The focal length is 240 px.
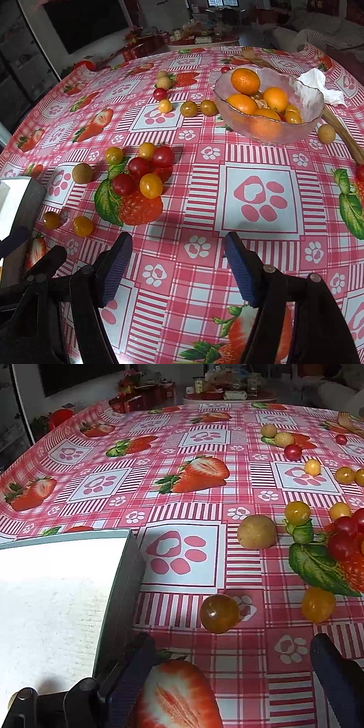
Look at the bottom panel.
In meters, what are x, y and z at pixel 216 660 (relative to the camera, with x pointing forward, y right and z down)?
(0.120, 0.017, 0.063)

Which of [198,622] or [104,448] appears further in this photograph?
[104,448]

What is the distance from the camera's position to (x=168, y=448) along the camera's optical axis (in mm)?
338

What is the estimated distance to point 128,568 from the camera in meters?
0.138

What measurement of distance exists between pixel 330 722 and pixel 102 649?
0.399 feet

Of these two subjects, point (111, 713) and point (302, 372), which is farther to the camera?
point (302, 372)

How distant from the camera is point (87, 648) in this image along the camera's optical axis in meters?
0.134

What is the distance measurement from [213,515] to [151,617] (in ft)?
0.343

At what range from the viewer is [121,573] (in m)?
0.130

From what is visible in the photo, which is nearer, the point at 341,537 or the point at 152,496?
the point at 341,537

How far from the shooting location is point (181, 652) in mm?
127

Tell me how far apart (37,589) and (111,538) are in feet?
0.289

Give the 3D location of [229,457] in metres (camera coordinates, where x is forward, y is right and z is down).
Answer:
(0.285, 0.055, -0.114)

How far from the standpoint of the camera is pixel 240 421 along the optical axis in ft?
1.309

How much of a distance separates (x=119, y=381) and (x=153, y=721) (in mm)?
3913

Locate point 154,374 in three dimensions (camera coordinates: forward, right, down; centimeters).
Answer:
(314.0, -59.9, -277.3)

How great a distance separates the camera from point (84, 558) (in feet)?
0.592

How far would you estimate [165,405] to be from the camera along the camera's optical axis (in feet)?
10.064

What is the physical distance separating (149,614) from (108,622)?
42 mm

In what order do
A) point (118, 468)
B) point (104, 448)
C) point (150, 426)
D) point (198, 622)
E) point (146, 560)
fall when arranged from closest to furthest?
point (198, 622) < point (146, 560) < point (118, 468) < point (104, 448) < point (150, 426)

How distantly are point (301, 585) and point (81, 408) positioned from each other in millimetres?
2948

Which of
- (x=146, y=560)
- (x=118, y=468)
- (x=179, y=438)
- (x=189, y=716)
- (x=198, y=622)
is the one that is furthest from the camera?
(x=179, y=438)

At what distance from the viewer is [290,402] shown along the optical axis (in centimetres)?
251.8
